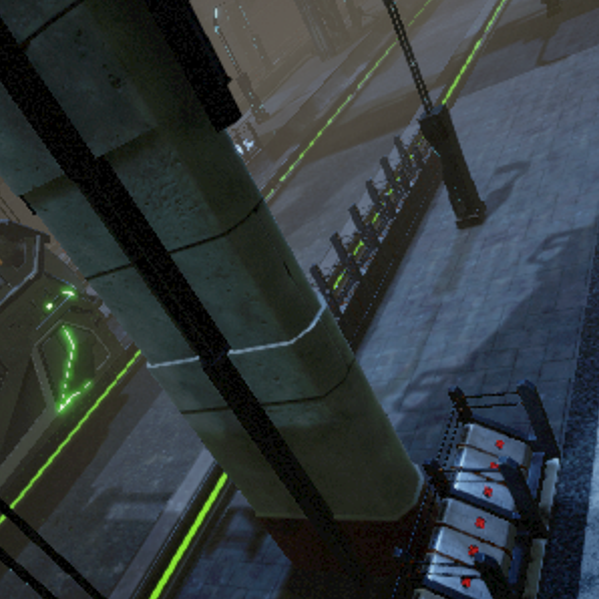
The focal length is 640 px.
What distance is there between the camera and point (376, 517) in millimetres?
6717

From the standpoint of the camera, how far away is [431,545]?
22.0ft

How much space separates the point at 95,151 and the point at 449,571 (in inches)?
207

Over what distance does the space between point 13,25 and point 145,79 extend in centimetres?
103

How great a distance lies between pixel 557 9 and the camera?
960 inches

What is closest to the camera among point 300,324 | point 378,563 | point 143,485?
point 300,324

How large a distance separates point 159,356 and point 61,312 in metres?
10.6

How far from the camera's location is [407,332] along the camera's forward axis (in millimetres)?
11898

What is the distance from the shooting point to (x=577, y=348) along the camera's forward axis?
9.42 m

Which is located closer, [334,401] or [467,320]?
[334,401]

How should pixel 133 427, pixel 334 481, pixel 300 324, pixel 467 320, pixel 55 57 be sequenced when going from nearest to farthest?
pixel 55 57, pixel 300 324, pixel 334 481, pixel 467 320, pixel 133 427

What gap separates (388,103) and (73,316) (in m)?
19.1

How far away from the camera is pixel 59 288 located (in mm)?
16344

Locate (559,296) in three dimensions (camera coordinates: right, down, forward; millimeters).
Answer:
(4197, 28, 10683)

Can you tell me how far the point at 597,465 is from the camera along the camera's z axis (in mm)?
7544

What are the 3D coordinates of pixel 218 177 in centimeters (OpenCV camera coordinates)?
(-64, -90, 513)

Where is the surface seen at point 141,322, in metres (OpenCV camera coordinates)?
(-1.57, 0.26, 6.34)

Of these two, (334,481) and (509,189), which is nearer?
(334,481)

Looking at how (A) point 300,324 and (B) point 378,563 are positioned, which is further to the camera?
(B) point 378,563

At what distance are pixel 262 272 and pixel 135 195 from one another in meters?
1.20

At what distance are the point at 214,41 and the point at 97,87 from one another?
171ft

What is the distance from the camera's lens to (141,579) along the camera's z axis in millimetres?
10045

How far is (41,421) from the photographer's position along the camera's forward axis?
15348 mm
